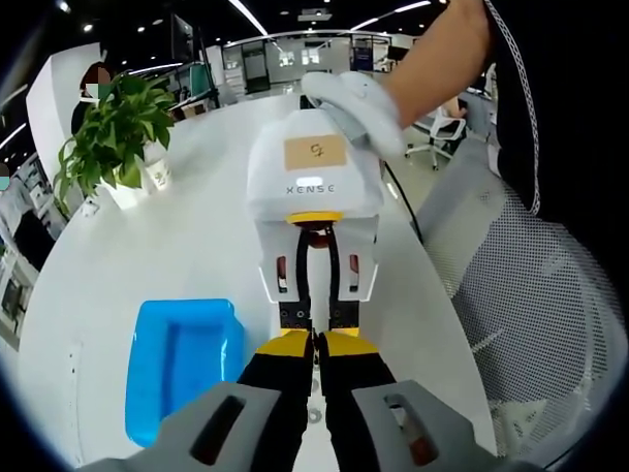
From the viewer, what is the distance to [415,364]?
0.575ft

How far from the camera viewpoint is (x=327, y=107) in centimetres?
9.3

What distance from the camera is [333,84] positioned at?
8.4 cm

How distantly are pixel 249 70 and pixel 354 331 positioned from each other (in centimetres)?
593.5

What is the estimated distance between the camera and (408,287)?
0.240 meters

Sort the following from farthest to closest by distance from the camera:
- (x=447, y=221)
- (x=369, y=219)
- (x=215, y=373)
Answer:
(x=447, y=221), (x=215, y=373), (x=369, y=219)

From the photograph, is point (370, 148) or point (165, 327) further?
point (165, 327)

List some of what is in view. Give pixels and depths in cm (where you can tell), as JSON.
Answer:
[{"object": "container", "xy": [145, 337], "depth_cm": 16.6}, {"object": "mesh office chair", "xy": [538, 315]}]

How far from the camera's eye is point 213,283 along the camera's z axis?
264mm

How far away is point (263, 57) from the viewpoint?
388.3 centimetres

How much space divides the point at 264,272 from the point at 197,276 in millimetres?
175

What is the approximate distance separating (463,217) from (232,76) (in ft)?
19.197

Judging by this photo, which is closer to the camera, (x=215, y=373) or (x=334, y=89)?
(x=334, y=89)

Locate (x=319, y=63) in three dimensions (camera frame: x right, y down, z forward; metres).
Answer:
(0.120, -4.154, 4.067)

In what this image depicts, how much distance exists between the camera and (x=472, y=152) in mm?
213

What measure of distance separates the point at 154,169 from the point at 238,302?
16.99 inches

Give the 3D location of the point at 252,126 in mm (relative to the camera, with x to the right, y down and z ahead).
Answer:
(-243, -428, 756)

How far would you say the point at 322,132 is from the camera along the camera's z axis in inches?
3.44
